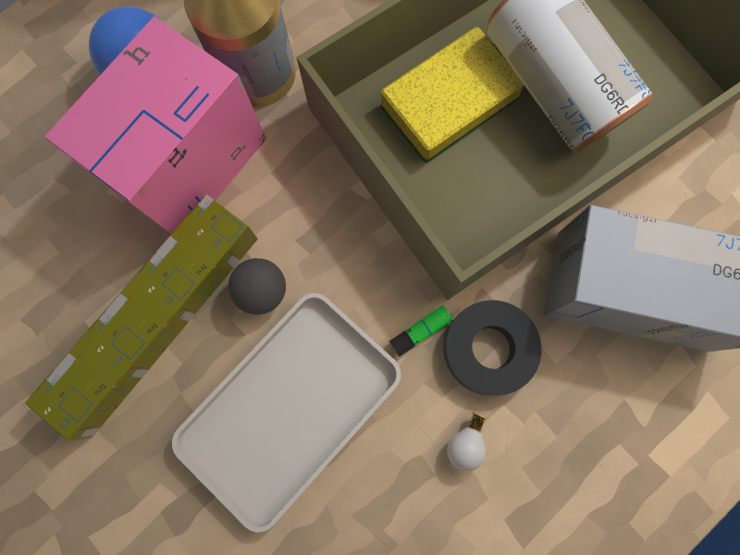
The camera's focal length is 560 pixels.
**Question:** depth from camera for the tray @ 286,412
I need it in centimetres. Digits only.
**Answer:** 42.5

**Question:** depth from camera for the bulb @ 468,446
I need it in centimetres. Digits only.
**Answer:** 39.6

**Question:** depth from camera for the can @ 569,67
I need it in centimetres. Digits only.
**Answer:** 39.7

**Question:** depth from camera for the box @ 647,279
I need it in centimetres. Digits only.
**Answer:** 37.2

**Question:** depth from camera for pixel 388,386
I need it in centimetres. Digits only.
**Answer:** 42.8

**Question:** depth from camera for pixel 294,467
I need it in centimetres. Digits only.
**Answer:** 41.7

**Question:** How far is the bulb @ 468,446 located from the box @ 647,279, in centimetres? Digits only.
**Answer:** 16.5

